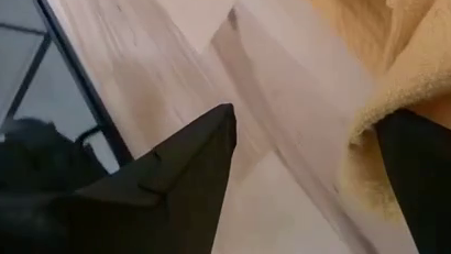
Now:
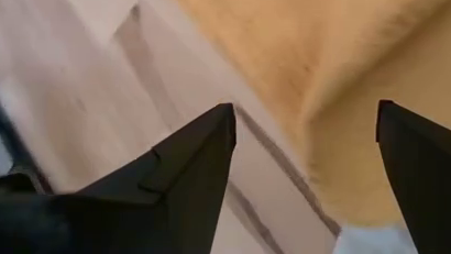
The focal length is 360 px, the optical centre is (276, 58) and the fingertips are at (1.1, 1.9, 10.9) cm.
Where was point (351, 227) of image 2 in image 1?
out of view
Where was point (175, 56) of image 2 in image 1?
[277, 68]
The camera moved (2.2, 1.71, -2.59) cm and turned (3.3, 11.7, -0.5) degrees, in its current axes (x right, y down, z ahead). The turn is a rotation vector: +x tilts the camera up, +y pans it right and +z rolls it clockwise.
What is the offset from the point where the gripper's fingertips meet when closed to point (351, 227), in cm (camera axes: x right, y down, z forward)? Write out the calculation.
Match in image 1: out of view, so can't triangulate
Estimated depth ≈ 16.1 cm
Right of the camera = (x - centre x) × depth / focal length = (351 - 276) × 16.1 / 360 = 3.4 cm
Down from the camera = (y - centre y) × depth / focal length = (227 - 58) × 16.1 / 360 = 7.6 cm
From the fingertips = (right, down, depth) - fingertips = (3.4, 7.6, 16.1) - (1.1, 1.9, 10.9) = (2.3, 5.7, 5.2) cm
Between the fingers? no
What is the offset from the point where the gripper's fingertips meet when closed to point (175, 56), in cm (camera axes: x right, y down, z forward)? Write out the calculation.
Match in image 1: (277, 68)
Lens distortion: small
Without the rotation = (277, 68) rotated by (-3.3, -11.7, 0.5) degrees = (202, 89)
Parallax in y = 89 - 56 = 33 px
Pixels from centre = 89 - 58 = 31 px
Depth = (focal length × move down - pixels from centre × move ahead) / parallax = (360 × 1.71 - 31 × (-2.59)) / 33 = (615.6 - (-80.29)) / 33 = 695.89 / 33 = 21.1 cm
Right of the camera = (x - centre x) × depth / focal length = (175 - 276) × 21.1 / 360 = -5.9 cm
Down from the camera = (y - centre y) × depth / focal length = (56 - 58) × 21.1 / 360 = -0.1 cm
From the fingertips = (right, down, depth) - fingertips = (-5.9, -0.1, 21.1) - (1.1, 1.9, 10.9) = (-7.0, -2.0, 10.2) cm
Between the fingers? no
